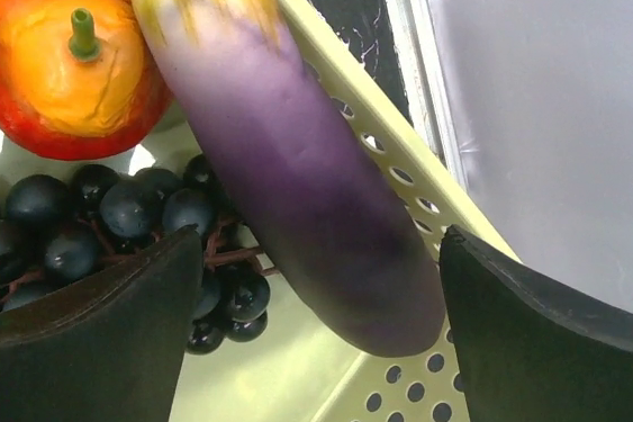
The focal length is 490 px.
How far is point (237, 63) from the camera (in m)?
0.114
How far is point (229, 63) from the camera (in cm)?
11.4
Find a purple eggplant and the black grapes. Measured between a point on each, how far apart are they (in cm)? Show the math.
Purple eggplant: pixel (298, 165), depth: about 12.7 cm
Black grapes: pixel (17, 233), depth: about 13.8 cm
Gap across the image: about 8.3 cm
Depth gap = 13.8 - 12.7 = 1.1 cm
Total distance = sqrt(gap across the image^2 + depth gap^2) = sqrt(8.3^2 + 1.1^2) = 8.4 cm
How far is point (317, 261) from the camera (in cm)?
14.3
